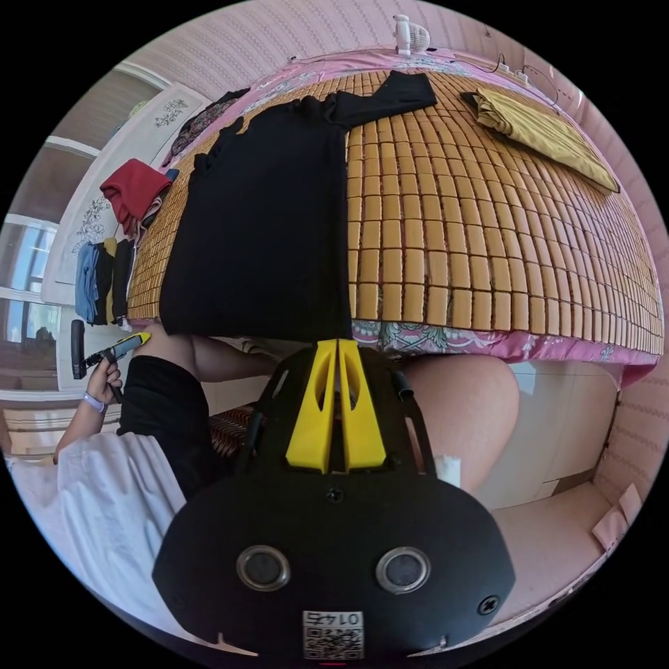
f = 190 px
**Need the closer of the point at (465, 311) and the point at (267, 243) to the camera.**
the point at (465, 311)

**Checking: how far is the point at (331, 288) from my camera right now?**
Maybe 18.8 centimetres.

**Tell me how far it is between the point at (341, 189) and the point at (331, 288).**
It's about 12.2 centimetres.

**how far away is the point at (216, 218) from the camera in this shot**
The point at (216, 218) sits about 26.1 centimetres away.

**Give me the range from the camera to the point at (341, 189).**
I'd say 18.6 centimetres.

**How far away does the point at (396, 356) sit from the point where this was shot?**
I'd say 21.3 centimetres.

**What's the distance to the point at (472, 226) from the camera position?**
14.4 centimetres or so.

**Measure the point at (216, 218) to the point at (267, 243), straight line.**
Just about 15.6 centimetres.

